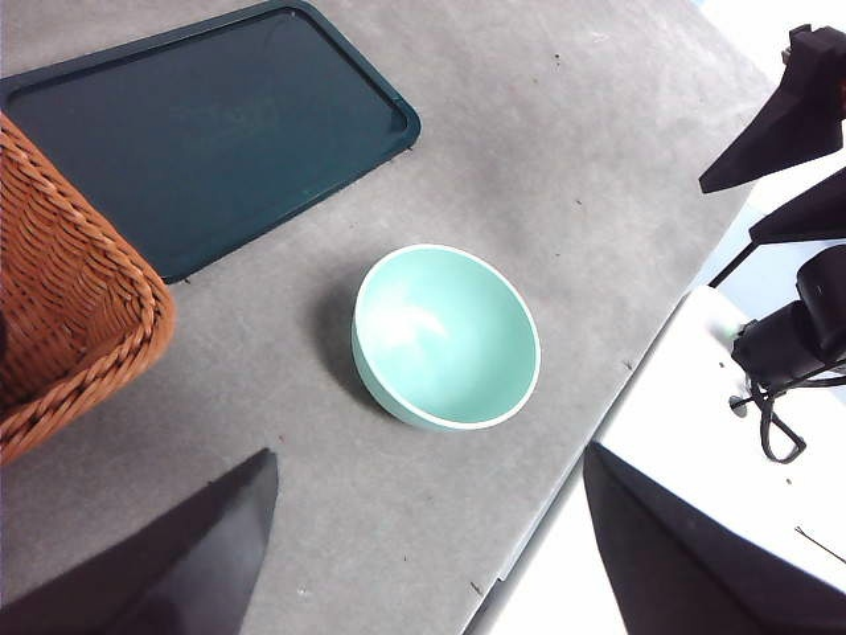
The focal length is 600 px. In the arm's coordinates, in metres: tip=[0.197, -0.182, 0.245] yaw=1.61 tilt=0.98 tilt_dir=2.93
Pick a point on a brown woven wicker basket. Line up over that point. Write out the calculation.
Brown woven wicker basket: pixel (66, 293)
Where the gripper would land: (280, 612)
Offset right in the picture ≈ -0.131 m
Offset up in the picture ≈ 0.136 m
Picture right, in the arm's axes = (cos(yaw), sin(yaw)) = (cos(1.61), sin(1.61)) = (-0.039, 0.999)
Picture up, in the arm's axes = (-sin(yaw), cos(yaw)) = (-0.999, -0.039)
Move = offset right × picture right + offset up × picture up = -0.131 × (-0.039, 0.999) + 0.136 × (-0.999, -0.039) = (-0.131, -0.136) m
Goal = tip + move = (0.197, -0.182) + (-0.131, -0.136) = (0.066, -0.318) m
Distance to move = √((-0.131)² + (-0.136)²) = 0.189 m
Lined up before moving (within 0.02 m)? 0.189 ≥ 0.02, so no
